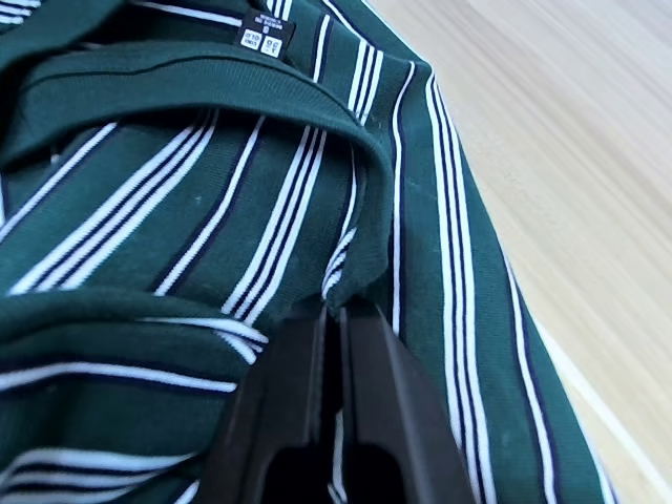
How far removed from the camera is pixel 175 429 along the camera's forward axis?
76 millimetres

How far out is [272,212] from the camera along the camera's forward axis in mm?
105

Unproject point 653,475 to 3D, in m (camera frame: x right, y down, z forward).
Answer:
(0.104, 0.066, 0.100)

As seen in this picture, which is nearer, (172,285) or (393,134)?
(172,285)

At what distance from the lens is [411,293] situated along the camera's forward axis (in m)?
0.100

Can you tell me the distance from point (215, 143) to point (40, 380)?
0.081m

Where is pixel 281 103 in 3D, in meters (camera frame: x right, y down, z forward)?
(-0.019, -0.059, 0.112)

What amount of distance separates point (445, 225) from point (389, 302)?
3.7 centimetres

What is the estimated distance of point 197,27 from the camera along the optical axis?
12.9 centimetres

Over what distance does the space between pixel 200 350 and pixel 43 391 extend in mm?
33

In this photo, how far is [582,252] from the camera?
13.5cm

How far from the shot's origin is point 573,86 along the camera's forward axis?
0.191 m

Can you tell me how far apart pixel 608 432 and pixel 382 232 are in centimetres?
9.9

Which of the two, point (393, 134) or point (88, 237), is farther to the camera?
point (393, 134)

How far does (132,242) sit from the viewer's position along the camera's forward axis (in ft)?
0.291

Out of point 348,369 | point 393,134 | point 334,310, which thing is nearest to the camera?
point 348,369

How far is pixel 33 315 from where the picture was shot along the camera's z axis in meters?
0.072

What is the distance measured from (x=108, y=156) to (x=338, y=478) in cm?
11.0

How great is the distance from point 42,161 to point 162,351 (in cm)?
7.3

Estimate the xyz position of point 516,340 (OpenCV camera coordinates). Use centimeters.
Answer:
(5.6, 2.1, 10.0)

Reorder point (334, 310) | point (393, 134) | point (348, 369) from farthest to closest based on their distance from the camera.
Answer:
1. point (393, 134)
2. point (334, 310)
3. point (348, 369)

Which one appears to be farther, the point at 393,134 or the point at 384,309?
the point at 393,134

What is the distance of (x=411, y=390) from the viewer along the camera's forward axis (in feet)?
0.207
